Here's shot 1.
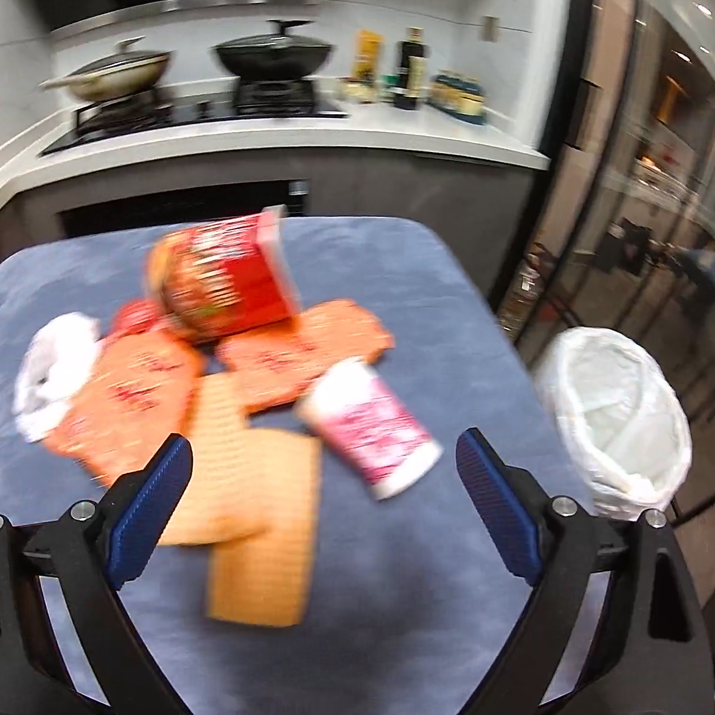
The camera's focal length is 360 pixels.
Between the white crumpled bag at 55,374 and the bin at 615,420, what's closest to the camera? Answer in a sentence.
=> The white crumpled bag is closest.
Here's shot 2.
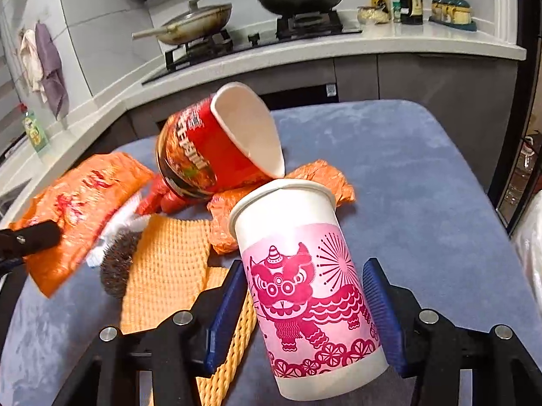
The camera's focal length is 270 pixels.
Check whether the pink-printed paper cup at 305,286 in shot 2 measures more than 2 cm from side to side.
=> yes
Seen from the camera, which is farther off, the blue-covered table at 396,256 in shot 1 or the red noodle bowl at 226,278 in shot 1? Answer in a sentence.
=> The more distant is the blue-covered table.
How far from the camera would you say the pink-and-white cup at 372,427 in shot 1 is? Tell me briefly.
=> Depth: 21.1 cm.
